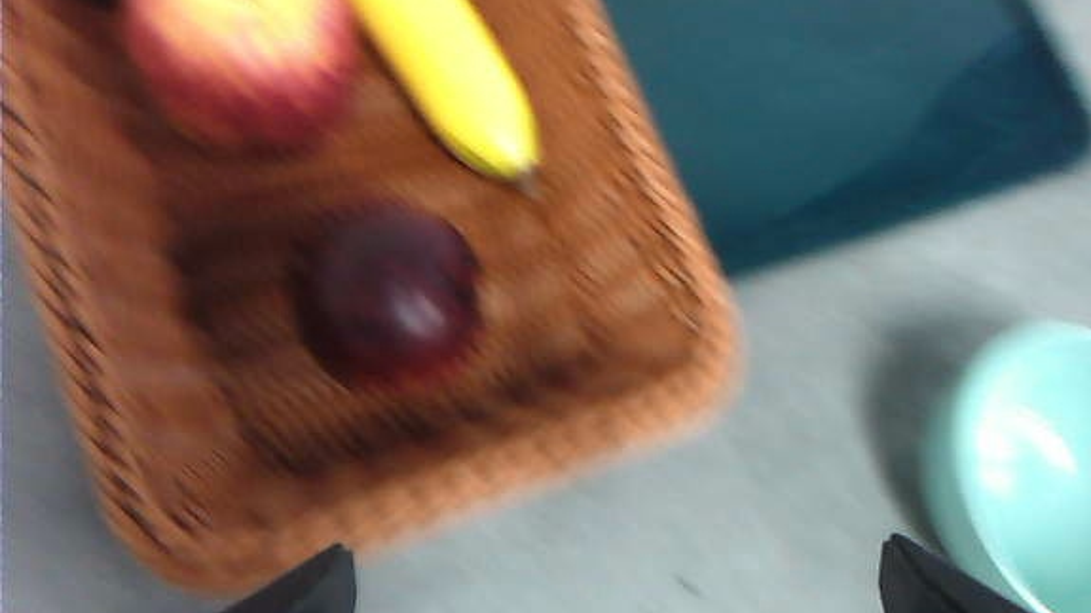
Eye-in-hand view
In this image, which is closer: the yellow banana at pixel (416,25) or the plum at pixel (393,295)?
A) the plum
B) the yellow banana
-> A)
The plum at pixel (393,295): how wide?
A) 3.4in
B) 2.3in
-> B)
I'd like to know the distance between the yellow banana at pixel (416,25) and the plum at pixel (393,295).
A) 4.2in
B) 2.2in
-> A)
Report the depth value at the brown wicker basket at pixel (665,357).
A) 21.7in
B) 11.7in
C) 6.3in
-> B)
